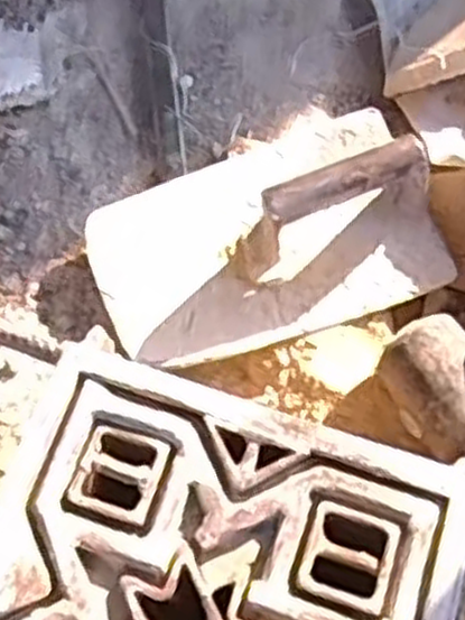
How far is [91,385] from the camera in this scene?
477 millimetres

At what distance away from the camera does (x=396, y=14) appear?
683 mm

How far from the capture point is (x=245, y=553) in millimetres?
455

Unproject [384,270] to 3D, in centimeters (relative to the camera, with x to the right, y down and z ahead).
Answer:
(10.1, -2.6, 58.3)

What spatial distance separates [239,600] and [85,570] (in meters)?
0.075

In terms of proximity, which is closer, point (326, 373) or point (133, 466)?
point (133, 466)

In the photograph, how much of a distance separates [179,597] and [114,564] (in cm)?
3.5

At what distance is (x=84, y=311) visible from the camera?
2.059ft

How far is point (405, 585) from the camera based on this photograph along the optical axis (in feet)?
1.429

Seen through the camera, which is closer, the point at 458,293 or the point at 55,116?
the point at 458,293

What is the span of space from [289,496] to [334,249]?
200 millimetres

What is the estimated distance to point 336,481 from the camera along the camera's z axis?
45.1 centimetres

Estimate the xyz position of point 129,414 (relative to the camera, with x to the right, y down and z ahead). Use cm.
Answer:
(-5.3, 5.2, 47.2)

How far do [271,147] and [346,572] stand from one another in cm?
30.6

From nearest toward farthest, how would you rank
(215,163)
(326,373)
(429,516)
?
(429,516) < (326,373) < (215,163)

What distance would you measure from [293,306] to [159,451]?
0.162 m

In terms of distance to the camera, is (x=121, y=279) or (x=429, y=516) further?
(x=121, y=279)

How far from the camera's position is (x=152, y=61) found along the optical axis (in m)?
0.683

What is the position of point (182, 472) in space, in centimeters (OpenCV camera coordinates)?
(-2.5, 7.9, 45.9)

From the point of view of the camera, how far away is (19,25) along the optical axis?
70.4cm

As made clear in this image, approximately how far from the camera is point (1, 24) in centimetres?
70.0

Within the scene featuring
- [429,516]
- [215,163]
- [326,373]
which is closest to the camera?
[429,516]

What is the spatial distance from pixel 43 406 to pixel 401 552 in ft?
0.633
